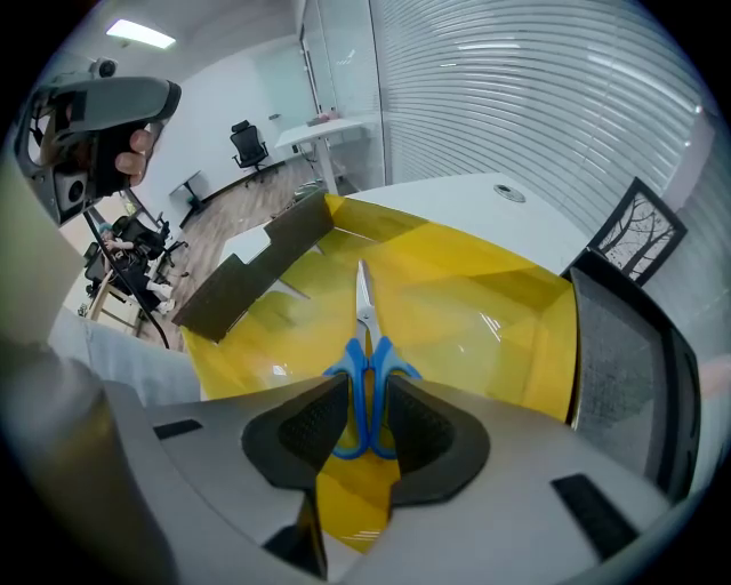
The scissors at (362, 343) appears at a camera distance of 0.129 m.
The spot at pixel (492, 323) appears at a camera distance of 0.121 m.
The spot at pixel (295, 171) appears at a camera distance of 2.626 m.
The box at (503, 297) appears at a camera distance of 0.130 m.
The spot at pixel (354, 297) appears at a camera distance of 0.148 m.
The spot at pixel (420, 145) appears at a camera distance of 0.563 m.
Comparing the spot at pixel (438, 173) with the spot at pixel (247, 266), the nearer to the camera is the spot at pixel (247, 266).
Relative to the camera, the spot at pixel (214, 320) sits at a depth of 0.125 m.
